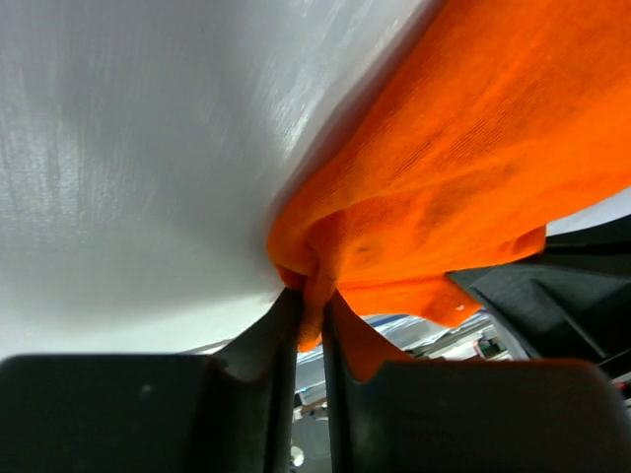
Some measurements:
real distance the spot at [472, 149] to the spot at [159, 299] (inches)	4
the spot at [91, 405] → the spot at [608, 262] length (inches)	8
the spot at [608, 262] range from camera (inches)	7
